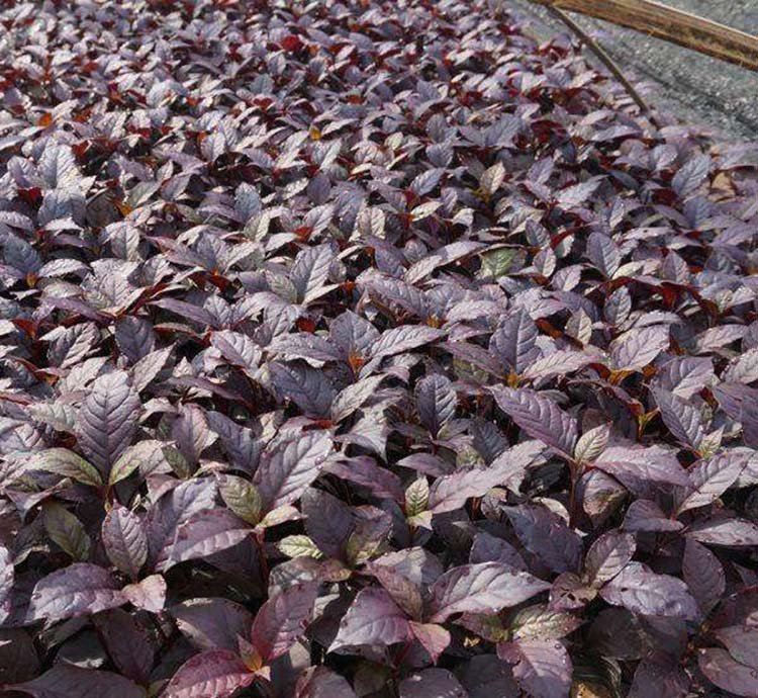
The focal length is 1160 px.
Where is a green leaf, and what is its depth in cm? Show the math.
Pixel: (67, 465)
Edges: (34, 455), (101, 477)
Apparent span = sqrt((101 - 34)^2 + (477 - 455)^2) = 71 px
Actual span: about 5.6 cm
Depth = focal length * actual span / apparent span = 1160 * 5.6 / 71 = 91.5 cm
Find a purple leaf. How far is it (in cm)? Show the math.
Pixel: (480, 590)
Edges: (430, 598), (546, 582)
Apparent span = sqrt((546 - 430)^2 + (598 - 582)^2) = 117 px
Actual span: about 8.6 cm
Depth = focal length * actual span / apparent span = 1160 * 8.6 / 117 = 85.3 cm
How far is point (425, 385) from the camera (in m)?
1.03
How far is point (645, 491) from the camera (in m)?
0.97
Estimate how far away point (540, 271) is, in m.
1.29
